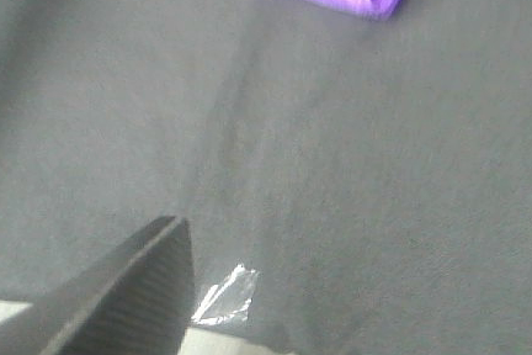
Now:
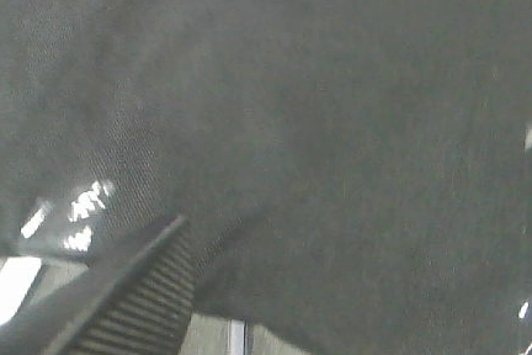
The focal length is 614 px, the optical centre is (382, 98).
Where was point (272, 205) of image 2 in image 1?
[386, 294]
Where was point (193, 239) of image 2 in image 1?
[325, 325]
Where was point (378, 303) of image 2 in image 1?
out of view
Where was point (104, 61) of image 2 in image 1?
[231, 145]
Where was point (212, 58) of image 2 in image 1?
[321, 143]
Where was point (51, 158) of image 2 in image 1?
[203, 244]
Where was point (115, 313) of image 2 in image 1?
on the gripper
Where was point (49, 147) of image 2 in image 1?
[200, 233]
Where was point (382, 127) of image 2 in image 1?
[476, 219]
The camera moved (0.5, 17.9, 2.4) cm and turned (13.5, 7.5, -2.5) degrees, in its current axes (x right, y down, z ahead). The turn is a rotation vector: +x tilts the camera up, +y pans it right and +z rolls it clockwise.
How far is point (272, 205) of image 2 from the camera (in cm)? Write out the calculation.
Same point in image 1: (386, 294)
Lens distortion: small
Corrected for the turn = (386, 294) rotated by (-13.5, -7.5, 2.5) degrees = (288, 471)
Parallax in y = 471 - 205 = 266 px
Pixels from centre = 471 - 98 = 373 px
Depth = (focal length · move down - pixels from centre · move ahead) / parallax = (614 · 17.9 - 373 · 2.4) / 266 = (10990.6 - 895.2) / 266 = 10095.4 / 266 = 38.0 cm
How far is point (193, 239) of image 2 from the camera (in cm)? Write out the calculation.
Same point in image 1: (325, 325)
Lens distortion: small
Corrected for the turn = (325, 325) rotated by (-13.5, -7.5, 2.5) degrees = (214, 512)
Parallax in y = 512 - 239 = 273 px
Pixels from centre = 512 - 98 = 414 px
Depth = (focal length · move down - pixels from centre · move ahead) / parallax = (614 · 17.9 - 414 · 2.4) / 273 = (10990.6 - 993.6) / 273 = 9997 / 273 = 36.6 cm
